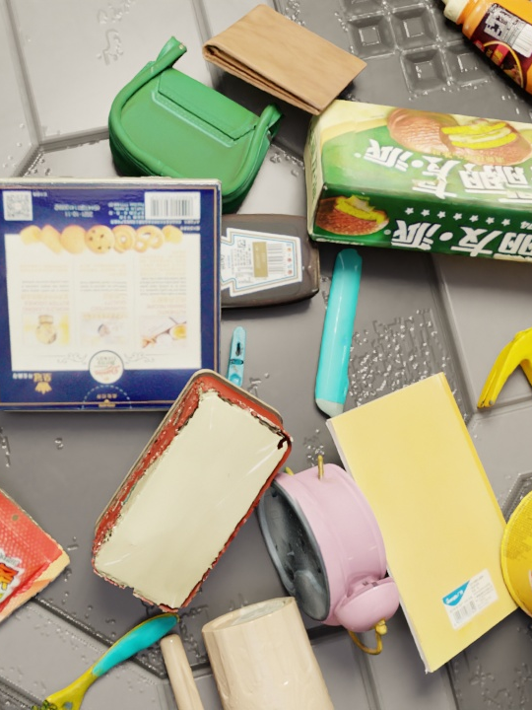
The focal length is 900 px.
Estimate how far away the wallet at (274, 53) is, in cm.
76.5
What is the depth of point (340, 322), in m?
0.772
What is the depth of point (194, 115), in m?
0.723
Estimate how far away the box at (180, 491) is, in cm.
68.8
